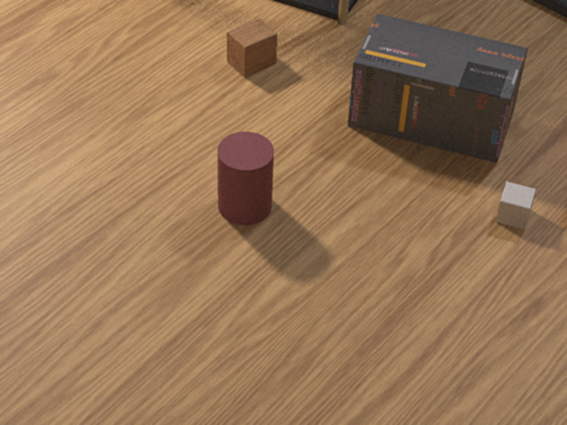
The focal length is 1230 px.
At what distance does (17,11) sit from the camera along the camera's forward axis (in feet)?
3.706

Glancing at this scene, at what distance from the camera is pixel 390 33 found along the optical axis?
1012mm

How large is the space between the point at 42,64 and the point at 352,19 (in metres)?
0.286

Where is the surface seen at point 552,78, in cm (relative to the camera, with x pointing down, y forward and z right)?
(-11.9, 108.7, 23.8)

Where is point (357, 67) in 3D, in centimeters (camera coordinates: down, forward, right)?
(-11.6, 98.6, 5.9)

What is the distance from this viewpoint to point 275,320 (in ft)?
2.901

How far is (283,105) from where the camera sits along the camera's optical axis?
41.30 inches

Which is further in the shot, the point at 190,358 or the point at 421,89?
the point at 421,89

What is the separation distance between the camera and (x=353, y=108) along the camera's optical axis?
101.7cm

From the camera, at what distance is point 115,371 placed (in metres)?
0.848

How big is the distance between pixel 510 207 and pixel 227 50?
29.5 centimetres

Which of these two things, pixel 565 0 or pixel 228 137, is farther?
pixel 565 0

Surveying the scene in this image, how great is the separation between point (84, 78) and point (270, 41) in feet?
0.540

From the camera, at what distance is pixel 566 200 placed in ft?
3.215

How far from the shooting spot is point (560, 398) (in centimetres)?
84.4

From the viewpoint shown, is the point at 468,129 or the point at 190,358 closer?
the point at 190,358

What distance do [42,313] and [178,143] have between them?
203mm
